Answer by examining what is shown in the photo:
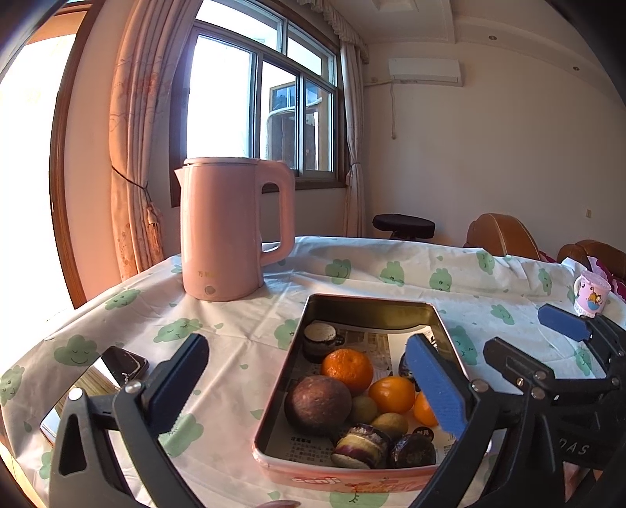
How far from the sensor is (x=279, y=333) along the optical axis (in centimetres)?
27.6

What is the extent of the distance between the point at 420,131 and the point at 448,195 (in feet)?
2.398

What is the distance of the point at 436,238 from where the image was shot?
2.264 meters

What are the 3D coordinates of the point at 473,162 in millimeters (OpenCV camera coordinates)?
(1684, -1059, 1800)

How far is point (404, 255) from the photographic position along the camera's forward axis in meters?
0.413

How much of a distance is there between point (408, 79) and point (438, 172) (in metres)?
1.079

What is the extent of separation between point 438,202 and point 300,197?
1488 mm

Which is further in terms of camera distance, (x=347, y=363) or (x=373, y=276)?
(x=373, y=276)

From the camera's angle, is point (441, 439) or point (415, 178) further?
point (415, 178)

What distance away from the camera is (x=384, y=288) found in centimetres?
37.3

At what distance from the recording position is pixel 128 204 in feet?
2.139

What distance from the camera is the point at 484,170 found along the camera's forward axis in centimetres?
176.2

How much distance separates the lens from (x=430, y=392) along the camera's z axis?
7.6 centimetres

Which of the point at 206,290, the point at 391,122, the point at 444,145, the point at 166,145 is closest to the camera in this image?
the point at 206,290

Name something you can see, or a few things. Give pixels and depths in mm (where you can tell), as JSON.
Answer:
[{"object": "phone", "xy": [125, 362], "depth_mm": 190}, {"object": "pink metal tin", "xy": [354, 476]}, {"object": "orange mandarin", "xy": [346, 369], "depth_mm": 178}, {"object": "brown round fruit", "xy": [318, 405], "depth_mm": 136}, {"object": "pink kettle", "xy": [231, 231], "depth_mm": 329}]

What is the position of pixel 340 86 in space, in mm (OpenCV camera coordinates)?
(350, -1828, 1884)

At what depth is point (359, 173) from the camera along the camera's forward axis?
87.46 inches

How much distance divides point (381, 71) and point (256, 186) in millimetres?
2760
